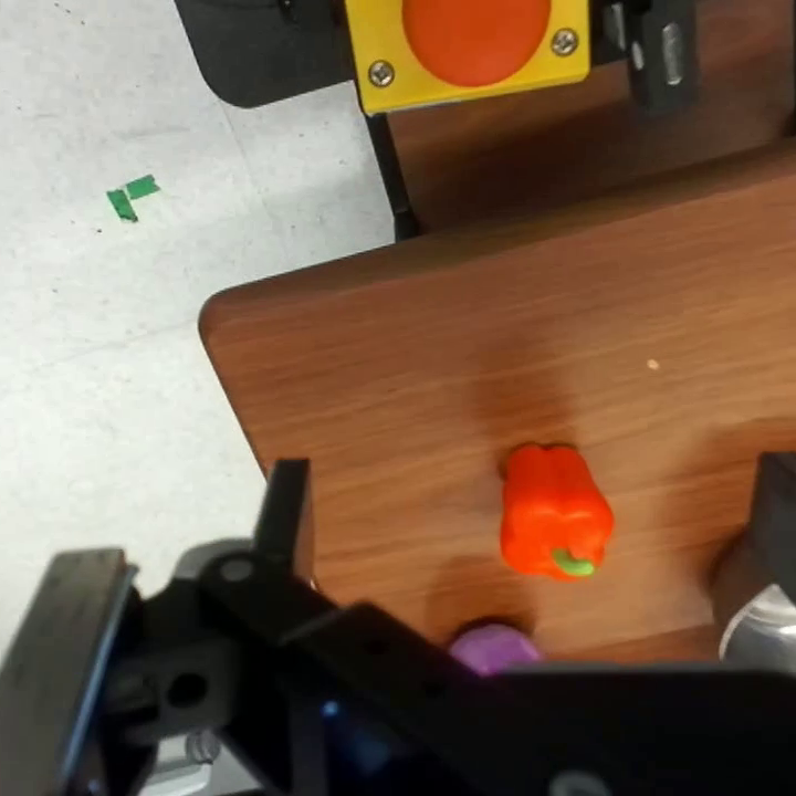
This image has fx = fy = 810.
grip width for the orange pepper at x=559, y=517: 48 mm
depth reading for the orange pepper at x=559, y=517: 357 mm
